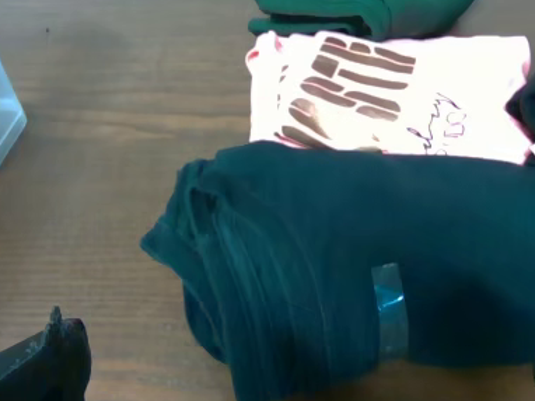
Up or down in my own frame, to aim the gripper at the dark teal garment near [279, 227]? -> down
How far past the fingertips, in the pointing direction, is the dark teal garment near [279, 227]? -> 4.6 inches
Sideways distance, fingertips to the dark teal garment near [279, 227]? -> left: 0.6 inches
